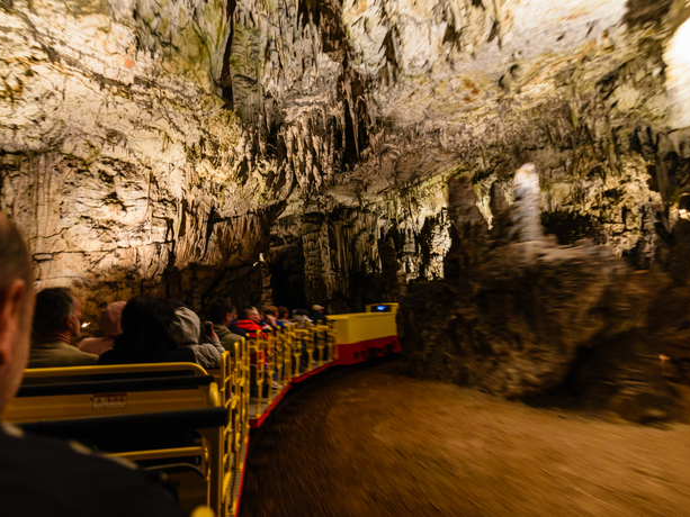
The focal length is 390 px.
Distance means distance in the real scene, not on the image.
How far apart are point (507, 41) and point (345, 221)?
10325 millimetres

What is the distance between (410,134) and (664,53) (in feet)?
21.9

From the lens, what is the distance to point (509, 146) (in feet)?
44.8

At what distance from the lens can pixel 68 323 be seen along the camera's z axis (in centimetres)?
247

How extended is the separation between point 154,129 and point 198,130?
98 cm

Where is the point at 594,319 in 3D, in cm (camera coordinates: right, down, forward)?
(308, 75, 465)

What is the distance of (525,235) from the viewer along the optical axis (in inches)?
225

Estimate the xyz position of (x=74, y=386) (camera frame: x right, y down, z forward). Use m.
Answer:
(-1.20, 0.57, 1.76)

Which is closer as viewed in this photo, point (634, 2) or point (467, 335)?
point (467, 335)

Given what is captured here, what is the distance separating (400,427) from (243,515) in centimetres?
208

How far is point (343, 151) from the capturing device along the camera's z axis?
12905 mm

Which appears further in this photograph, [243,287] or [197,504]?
[243,287]

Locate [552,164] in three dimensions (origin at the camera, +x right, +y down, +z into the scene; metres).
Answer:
(7.58, -3.43, 13.82)

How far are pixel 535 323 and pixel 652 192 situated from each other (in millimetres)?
11712

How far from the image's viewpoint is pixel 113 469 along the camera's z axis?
1.71ft

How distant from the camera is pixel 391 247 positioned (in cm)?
1699

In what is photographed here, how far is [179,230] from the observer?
10.0m

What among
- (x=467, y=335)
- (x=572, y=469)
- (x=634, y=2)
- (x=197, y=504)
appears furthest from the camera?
(x=634, y=2)

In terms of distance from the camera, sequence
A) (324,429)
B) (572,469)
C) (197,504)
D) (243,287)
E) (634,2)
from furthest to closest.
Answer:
(243,287) > (634,2) > (324,429) > (572,469) > (197,504)

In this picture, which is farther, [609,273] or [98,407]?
[609,273]

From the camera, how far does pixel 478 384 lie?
5770 millimetres

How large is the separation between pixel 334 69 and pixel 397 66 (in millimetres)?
1607

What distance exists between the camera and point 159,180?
9.39 m
